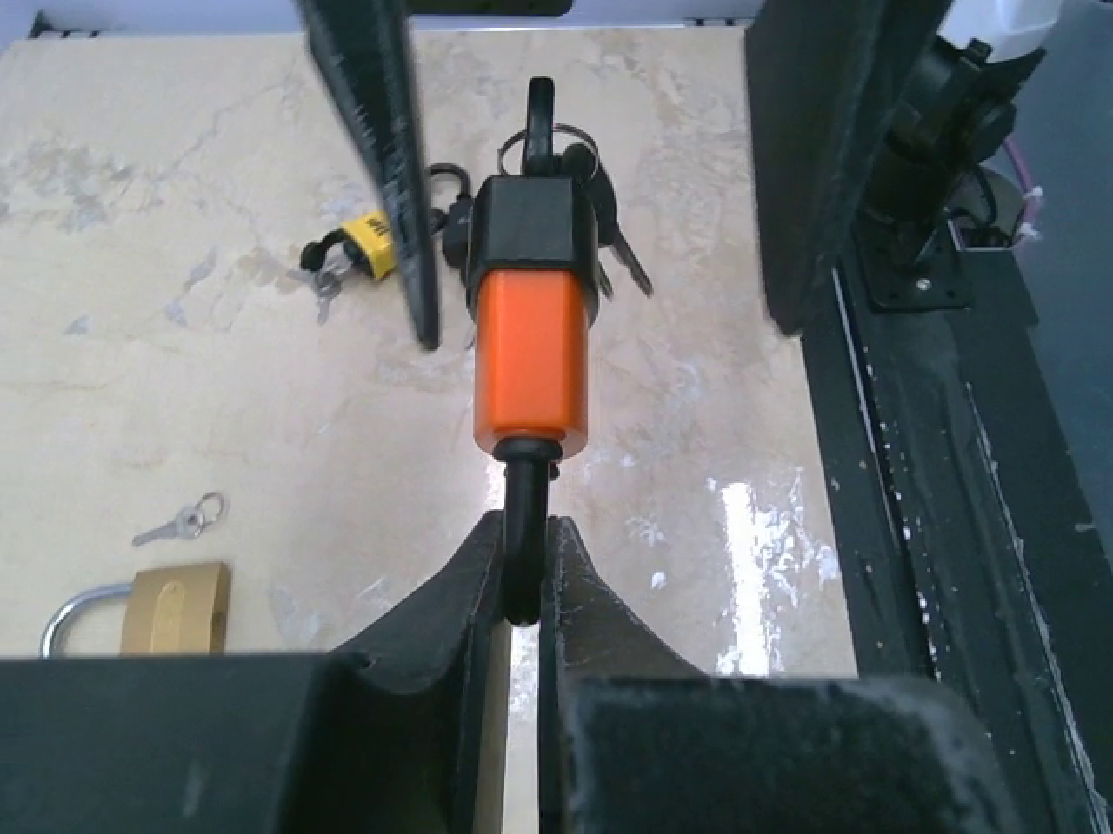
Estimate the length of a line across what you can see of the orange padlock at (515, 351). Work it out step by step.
True size ≈ 1.8 cm
Opposite edges: (477, 353), (587, 350)
Size in the image = sqrt((587 - 477)^2 + (353 - 350)^2) = 110 px
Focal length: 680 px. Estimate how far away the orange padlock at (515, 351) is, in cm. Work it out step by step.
Depth = focal length * true size / size in the image = 680 * 1.8 / 110 = 11.1 cm
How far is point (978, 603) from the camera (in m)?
0.383
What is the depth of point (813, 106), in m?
0.127
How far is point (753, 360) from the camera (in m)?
0.465
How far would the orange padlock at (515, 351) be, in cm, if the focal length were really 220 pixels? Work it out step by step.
Depth = focal length * true size / size in the image = 220 * 1.8 / 110 = 3.6 cm
